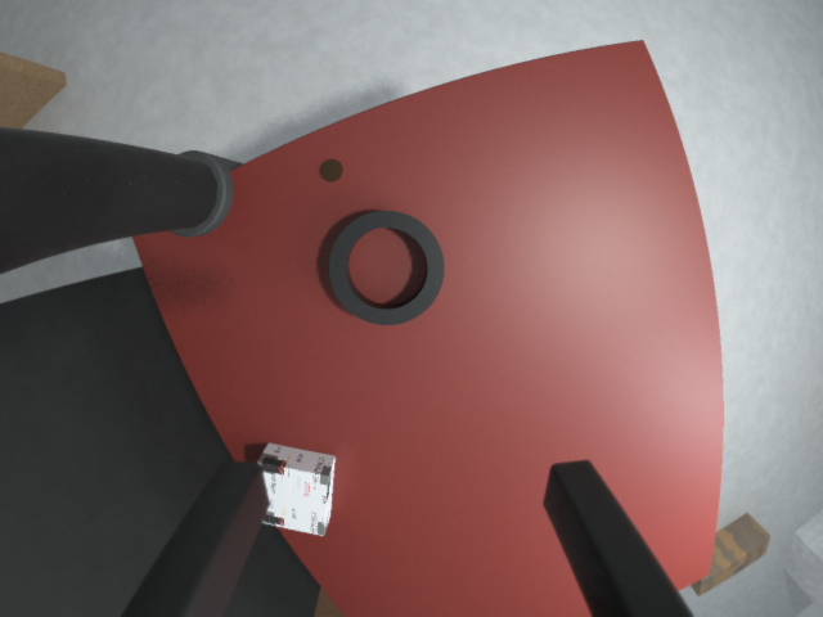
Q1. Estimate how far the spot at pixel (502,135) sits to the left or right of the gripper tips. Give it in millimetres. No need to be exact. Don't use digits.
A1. ninety-three millimetres to the right

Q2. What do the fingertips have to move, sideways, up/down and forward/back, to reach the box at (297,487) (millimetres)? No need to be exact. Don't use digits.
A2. one hundred nineteen millimetres to the left, then two hundred twelve millimetres down, then two hundred sixty-seven millimetres forward

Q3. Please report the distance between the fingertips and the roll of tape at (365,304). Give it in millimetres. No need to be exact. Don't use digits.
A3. two hundred eighty-eight millimetres

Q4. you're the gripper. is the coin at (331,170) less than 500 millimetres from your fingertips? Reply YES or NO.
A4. YES

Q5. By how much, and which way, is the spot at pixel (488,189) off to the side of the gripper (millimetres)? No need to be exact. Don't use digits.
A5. seventy-nine millimetres to the right

